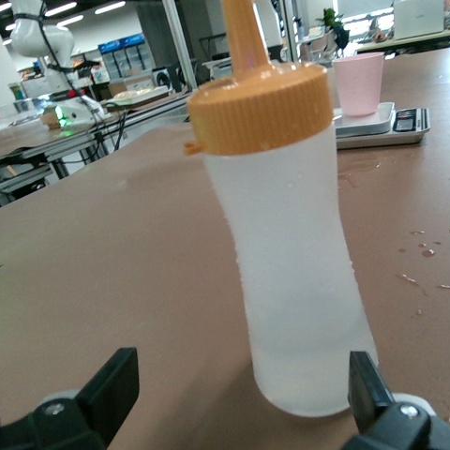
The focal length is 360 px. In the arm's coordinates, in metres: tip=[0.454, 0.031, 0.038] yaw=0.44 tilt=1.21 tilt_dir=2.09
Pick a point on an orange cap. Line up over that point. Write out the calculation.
Orange cap: at (269, 107)
Going straight down, the gripper lands at: (268, 421)
Gap right in the picture ≈ 0.034 m
Gap up in the picture ≈ -0.001 m
Picture right, in the arm's axes = (cos(yaw), sin(yaw)) = (cos(0.44), sin(0.44)) = (0.905, 0.426)
Picture up, in the arm's axes = (-sin(yaw), cos(yaw)) = (-0.426, 0.905)
Move = gap right × picture right + gap up × picture up = 0.034 × (0.905, 0.426) + (-0.001) × (-0.426, 0.905) = (0.031, 0.014) m
New position = tip + move = (0.454, 0.031) + (0.031, 0.014) = (0.485, 0.045) m
Length of the move = √(0.031² + 0.014²) = 0.034 m
Lined up before moving (within 0.02 m)? 0.034 ≥ 0.02, so no
